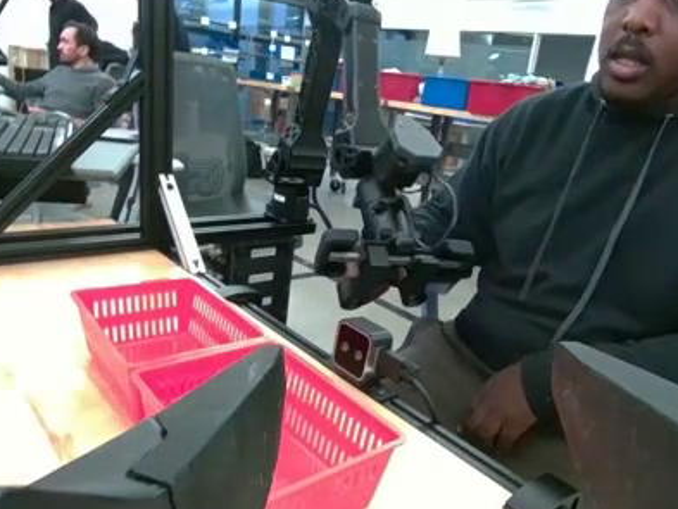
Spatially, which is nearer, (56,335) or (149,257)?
(56,335)

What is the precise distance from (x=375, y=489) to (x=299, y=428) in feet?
0.272

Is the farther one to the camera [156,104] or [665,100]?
[156,104]

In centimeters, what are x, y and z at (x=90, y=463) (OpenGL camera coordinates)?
(-2.8, -2.4, -6.4)

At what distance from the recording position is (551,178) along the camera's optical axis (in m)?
0.626

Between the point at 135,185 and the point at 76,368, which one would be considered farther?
the point at 135,185

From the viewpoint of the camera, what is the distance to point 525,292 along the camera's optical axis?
0.634m

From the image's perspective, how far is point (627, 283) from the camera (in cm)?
55.4

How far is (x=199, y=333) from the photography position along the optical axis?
1.789 ft

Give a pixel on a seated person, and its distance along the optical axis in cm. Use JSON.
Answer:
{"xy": [637, 244], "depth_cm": 55.0}

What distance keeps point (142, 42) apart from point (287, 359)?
1.657 ft

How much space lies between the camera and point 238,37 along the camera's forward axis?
418.5 cm

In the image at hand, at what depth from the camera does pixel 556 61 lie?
395.8 centimetres

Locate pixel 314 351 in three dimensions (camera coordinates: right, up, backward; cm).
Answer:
(-2.3, -9.5, -55.2)

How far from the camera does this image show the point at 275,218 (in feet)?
3.111

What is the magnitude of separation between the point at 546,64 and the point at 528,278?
385.2cm

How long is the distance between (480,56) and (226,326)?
13.364ft

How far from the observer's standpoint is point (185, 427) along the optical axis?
2.83 inches
